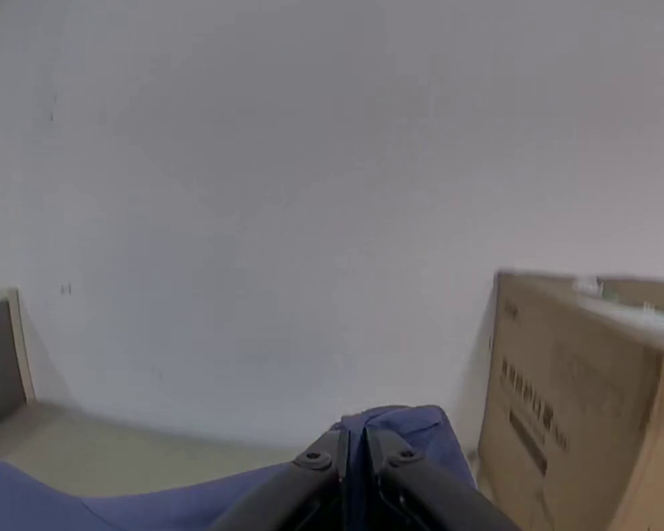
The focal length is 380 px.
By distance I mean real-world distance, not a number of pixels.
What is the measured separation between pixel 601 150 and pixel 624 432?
30.90 inches

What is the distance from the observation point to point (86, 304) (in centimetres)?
103.8

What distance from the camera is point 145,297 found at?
1.01 meters

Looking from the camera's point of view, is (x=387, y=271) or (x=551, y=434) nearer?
(x=551, y=434)

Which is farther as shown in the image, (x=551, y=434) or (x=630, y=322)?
(x=551, y=434)

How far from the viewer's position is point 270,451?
955 millimetres

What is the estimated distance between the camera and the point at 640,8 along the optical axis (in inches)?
28.16

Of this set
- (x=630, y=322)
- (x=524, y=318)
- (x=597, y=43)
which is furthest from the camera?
(x=597, y=43)

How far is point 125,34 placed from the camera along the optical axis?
0.93 m

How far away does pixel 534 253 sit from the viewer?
874mm

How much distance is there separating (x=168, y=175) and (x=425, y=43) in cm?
75.5

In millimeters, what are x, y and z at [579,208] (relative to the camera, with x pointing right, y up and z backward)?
(638, 150, -841)

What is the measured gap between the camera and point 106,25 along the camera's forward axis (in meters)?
0.93

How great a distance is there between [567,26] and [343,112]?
0.68 metres

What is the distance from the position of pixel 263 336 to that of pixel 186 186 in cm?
44.5

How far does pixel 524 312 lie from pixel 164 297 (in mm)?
907

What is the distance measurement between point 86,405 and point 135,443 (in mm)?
318

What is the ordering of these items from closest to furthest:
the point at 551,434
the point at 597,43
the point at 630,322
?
1. the point at 630,322
2. the point at 551,434
3. the point at 597,43

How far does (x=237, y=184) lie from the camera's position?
943mm

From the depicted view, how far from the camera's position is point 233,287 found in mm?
975

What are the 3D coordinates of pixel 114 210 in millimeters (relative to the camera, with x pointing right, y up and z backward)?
(-634, 160, -993)

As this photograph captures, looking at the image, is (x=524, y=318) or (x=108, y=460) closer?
(x=524, y=318)

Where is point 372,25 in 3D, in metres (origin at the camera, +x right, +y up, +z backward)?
(0.093, 0.615, -0.851)
